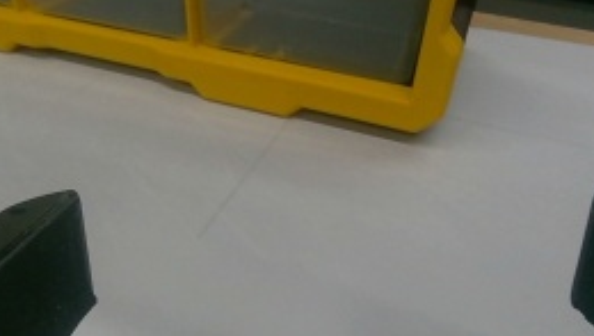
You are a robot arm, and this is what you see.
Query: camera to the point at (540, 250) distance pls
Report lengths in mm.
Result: The point at (540, 250) sits about 196 millimetres away.
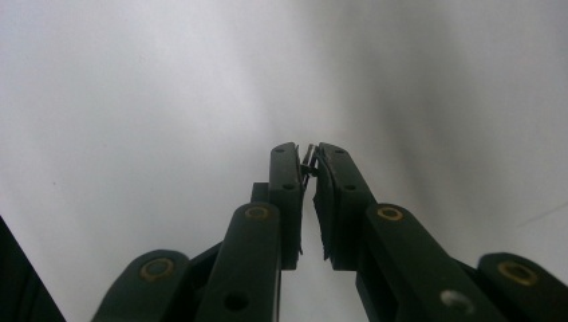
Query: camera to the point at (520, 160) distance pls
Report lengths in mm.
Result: The point at (520, 160) sits about 132 millimetres away.
